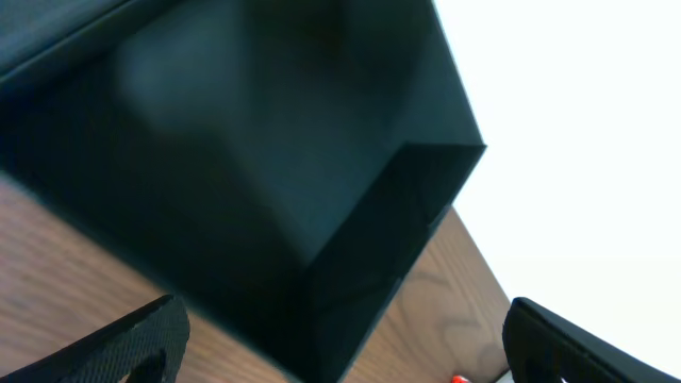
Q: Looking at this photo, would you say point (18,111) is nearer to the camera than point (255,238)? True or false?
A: true
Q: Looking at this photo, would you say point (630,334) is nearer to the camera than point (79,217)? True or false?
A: false
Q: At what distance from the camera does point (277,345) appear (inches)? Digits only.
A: 8.6
